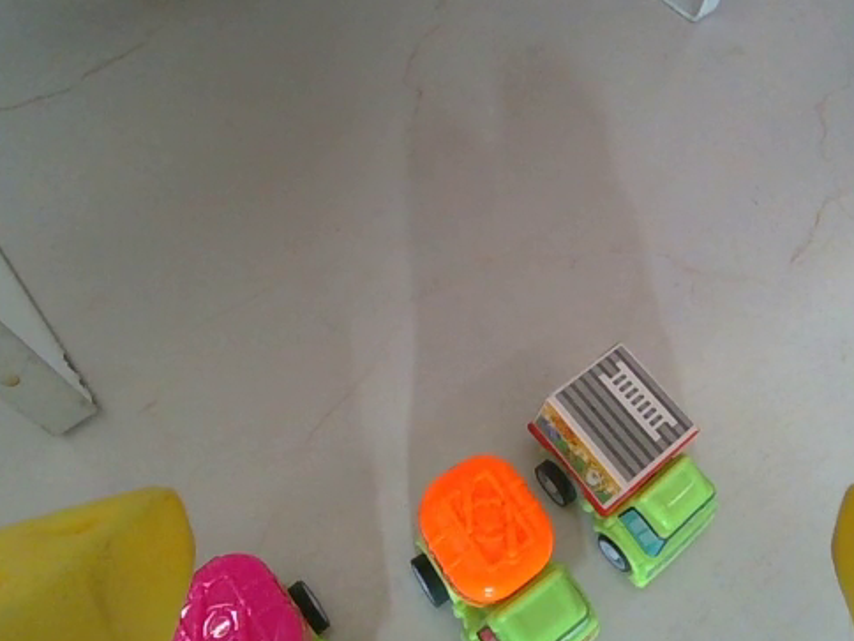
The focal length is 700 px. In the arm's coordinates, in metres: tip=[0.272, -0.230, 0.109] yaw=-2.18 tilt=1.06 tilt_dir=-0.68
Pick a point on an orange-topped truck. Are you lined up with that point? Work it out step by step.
Orange-topped truck: pixel (486, 539)
Going straight down, the gripper lands at: (476, 599)
Offset right in the image ~ 0.001 m
Offset up in the image ~ 0.011 m
Image right, in the arm's axes = (cos(yaw), sin(yaw)) = (cos(-2.18), sin(-2.18)) = (-0.572, -0.820)
Image up, in the arm's axes = (-sin(yaw), cos(yaw)) = (0.820, -0.572)
Move = offset right * image right + offset up * image up = 0.001 * (-0.572, -0.820) + 0.011 * (0.820, -0.572) = (0.008, -0.007) m
New position = tip + move = (0.272, -0.230) + (0.008, -0.007) = (0.280, -0.237) m
Distance to move = sqrt(0.008**2 + (-0.007)**2) = 0.011 m
Lined up (within 0.02 m)? 0.011 < 0.02, so yes
